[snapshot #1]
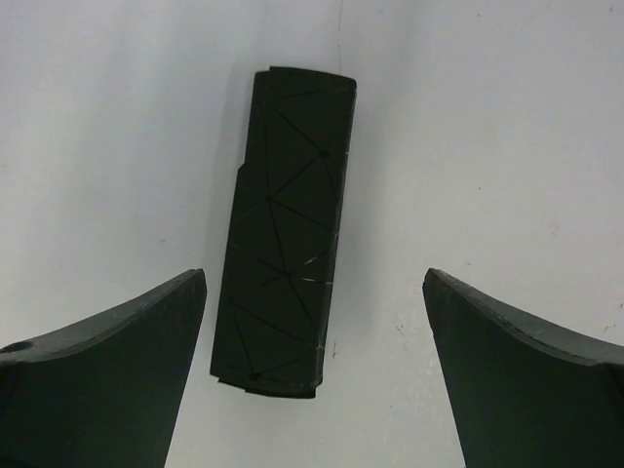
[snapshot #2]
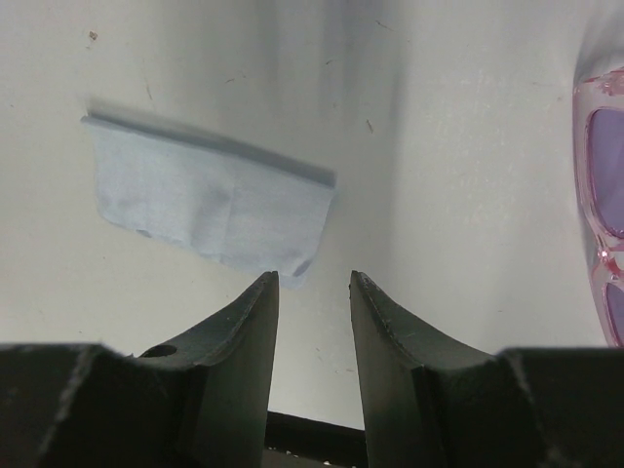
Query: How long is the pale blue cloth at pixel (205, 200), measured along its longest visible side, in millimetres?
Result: Maybe 137 mm.
